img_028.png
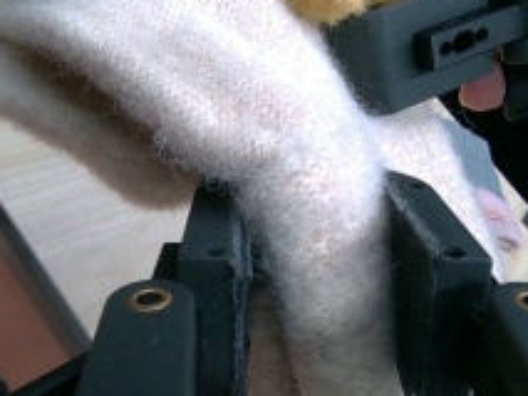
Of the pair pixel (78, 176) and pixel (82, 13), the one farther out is pixel (78, 176).
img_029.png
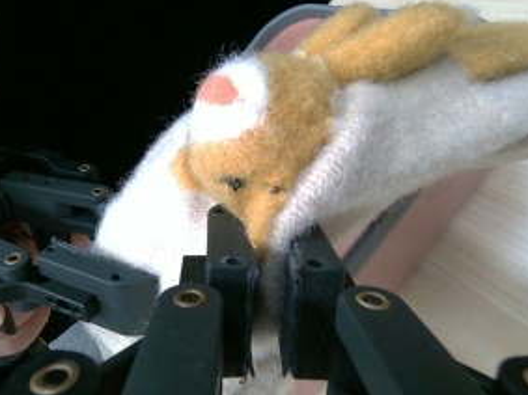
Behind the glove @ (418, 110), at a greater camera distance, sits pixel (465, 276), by 6 inches.
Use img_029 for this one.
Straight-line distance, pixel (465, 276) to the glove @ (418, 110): 8 inches.
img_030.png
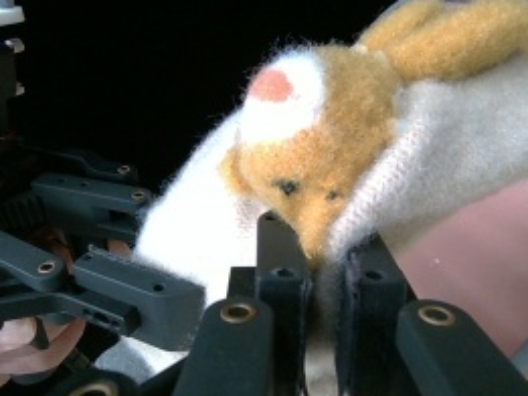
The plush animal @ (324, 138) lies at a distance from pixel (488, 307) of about 8 inches.
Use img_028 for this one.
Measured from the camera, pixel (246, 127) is 4 inches away.
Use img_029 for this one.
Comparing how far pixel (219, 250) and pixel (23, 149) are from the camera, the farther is pixel (23, 149).
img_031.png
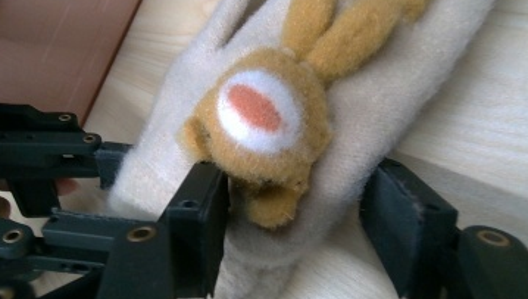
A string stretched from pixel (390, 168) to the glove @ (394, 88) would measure 1 inch.
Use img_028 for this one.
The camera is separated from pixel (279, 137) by 4 inches.
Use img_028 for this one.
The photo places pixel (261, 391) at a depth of 4 inches.
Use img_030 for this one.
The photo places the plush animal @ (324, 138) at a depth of 3 inches.
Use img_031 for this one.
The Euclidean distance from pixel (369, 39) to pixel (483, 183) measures 2 inches.
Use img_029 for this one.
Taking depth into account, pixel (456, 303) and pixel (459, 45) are 8 inches apart.
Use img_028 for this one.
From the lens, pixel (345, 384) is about 3 inches away.
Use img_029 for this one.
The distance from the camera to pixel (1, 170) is 7 inches.
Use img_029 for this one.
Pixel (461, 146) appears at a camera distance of 4 inches.
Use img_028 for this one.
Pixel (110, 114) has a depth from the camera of 5 inches.
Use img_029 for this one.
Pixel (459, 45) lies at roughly 4 inches from the camera.
